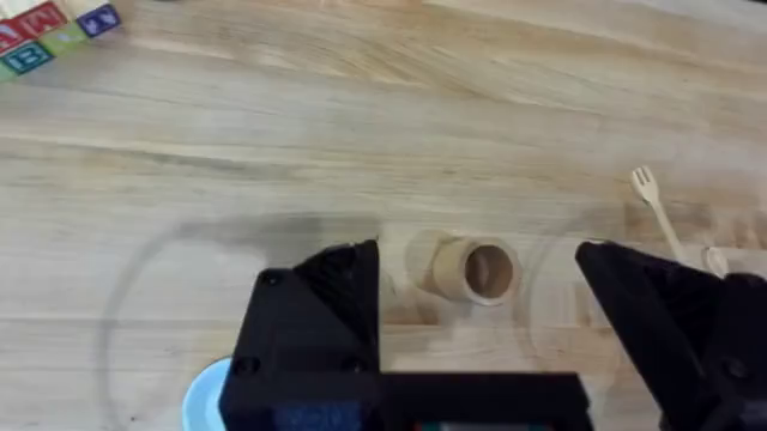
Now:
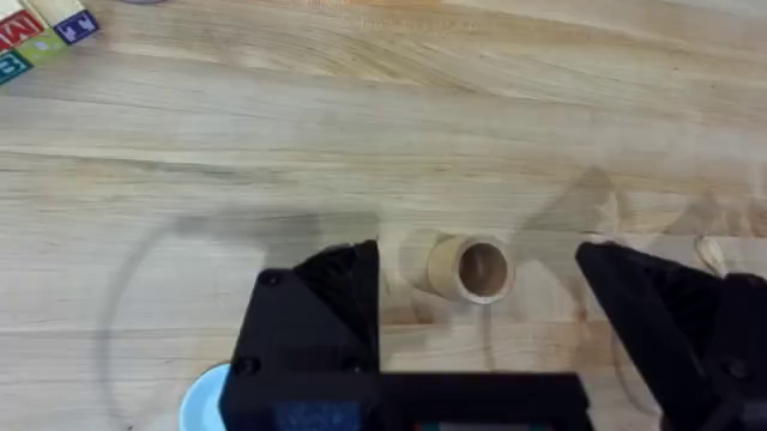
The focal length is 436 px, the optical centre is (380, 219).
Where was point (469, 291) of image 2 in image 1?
[474, 293]
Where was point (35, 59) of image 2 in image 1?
[57, 50]
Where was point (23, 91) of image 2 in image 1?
[43, 81]
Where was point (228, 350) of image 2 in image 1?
[233, 343]
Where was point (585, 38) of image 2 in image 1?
[595, 48]
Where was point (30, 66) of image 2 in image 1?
[52, 56]
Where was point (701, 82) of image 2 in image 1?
[709, 94]
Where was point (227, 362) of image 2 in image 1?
[229, 357]
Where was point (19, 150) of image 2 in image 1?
[36, 138]
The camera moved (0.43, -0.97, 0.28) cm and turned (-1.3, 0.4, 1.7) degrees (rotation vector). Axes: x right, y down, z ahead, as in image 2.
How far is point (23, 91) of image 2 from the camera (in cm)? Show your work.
Same point in image 1: (43, 81)
Lens distortion: small
Corrected for the turn = (43, 81) rotated by (1.3, -0.4, -1.7) degrees = (31, 80)
Parallax in y = 80 − 91 = -11 px
Pixels from centre = 80 − 219 = -139 px
Depth = (focal length × move down − pixels from centre × move ahead) ÷ parallax = (436 × (-0.97) − (-139) × 0.28) ÷ (-11) = (-422.92 − (-38.92)) ÷ (-11) = -384 ÷ (-11) = 34.9 cm
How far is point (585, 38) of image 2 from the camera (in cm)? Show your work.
Same point in image 1: (595, 48)
Lens distortion: small
Corrected for the turn = (595, 48) rotated by (1.3, -0.4, -1.7) degrees = (588, 31)
Parallax in y = 31 − 38 = -7 px, too small to triangulate
Depth ≈ 48.1 cm
